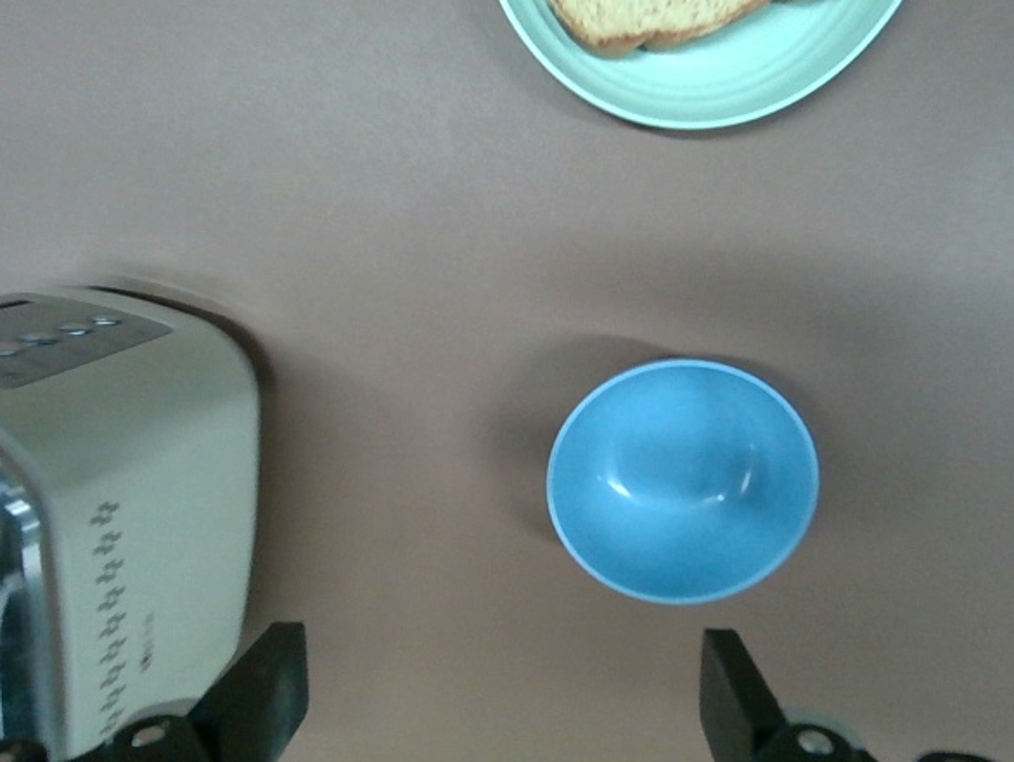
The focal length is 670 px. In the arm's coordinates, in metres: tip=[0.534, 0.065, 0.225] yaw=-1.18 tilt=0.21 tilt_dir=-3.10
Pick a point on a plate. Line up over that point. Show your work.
Plate: at (713, 85)
Going straight down, the gripper lands at: (557, 404)
Error right in the image ~ 0.079 m
Error up in the image ~ 0.163 m
Image right, in the arm's axes = (cos(yaw), sin(yaw)) = (cos(-1.18), sin(-1.18)) = (0.381, -0.925)
Image up, in the arm's axes = (-sin(yaw), cos(yaw)) = (0.925, 0.381)
Move = error right * image right + error up * image up = 0.079 * (0.381, -0.925) + 0.163 * (0.925, 0.381) = (0.181, -0.011) m
Goal = tip + move = (0.534, 0.065) + (0.181, -0.011) = (0.715, 0.054) m
Distance to move = sqrt(0.181**2 + (-0.011)**2) = 0.181 m
Lined up before the move (within 0.02 m)? 0.181 >= 0.02, so no
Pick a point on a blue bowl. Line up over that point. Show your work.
Blue bowl: at (686, 484)
Going straight down, the gripper lands at: (557, 404)
Error right in the image ~ 0.075 m
Error up in the image ~ -0.047 m
Image right, in the arm's axes = (cos(yaw), sin(yaw)) = (cos(-1.18), sin(-1.18)) = (0.381, -0.925)
Image up, in the arm's axes = (-sin(yaw), cos(yaw)) = (0.925, 0.381)
Move = error right * image right + error up * image up = 0.075 * (0.381, -0.925) + (-0.047) * (0.925, 0.381) = (-0.015, -0.087) m
Goal = tip + move = (0.534, 0.065) + (-0.015, -0.087) = (0.519, -0.022) m
Distance to move = sqrt((-0.015)**2 + (-0.087)**2) = 0.088 m
Lined up before the move (within 0.02 m)? 0.088 >= 0.02, so no
